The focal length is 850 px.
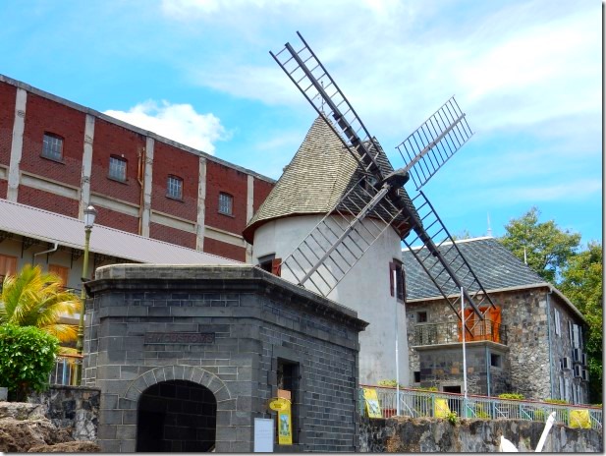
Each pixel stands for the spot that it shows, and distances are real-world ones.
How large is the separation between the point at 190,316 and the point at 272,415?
2.41 m

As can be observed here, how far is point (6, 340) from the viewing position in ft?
47.7

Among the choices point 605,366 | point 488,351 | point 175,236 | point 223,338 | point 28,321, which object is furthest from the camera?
point 175,236

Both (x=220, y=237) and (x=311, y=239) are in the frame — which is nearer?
(x=311, y=239)

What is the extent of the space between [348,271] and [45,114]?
17.4 m

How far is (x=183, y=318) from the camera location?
1546cm

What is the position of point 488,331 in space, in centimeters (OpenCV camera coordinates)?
(746, 416, 3400)

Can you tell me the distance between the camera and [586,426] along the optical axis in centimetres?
2784

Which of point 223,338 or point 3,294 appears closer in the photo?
point 223,338

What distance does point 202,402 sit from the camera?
19.1 meters

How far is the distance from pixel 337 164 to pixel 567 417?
11309 mm

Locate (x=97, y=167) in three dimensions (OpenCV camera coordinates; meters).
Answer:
(-9.44, -2.78, 38.91)

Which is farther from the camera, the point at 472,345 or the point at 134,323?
the point at 472,345

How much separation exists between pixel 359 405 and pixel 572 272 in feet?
90.2

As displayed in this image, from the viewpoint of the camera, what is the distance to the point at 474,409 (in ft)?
83.2

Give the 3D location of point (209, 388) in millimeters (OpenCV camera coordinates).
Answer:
(-1670, 2874, 15148)

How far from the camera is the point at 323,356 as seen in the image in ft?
60.1

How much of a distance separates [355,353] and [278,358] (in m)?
4.12

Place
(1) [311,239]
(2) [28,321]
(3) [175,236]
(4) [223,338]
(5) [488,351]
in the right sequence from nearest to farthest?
(4) [223,338] < (2) [28,321] < (1) [311,239] < (5) [488,351] < (3) [175,236]

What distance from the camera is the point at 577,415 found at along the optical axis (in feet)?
91.5

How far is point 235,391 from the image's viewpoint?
15.0m

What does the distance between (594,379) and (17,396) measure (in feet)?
107

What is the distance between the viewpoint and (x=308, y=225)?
91.1 feet
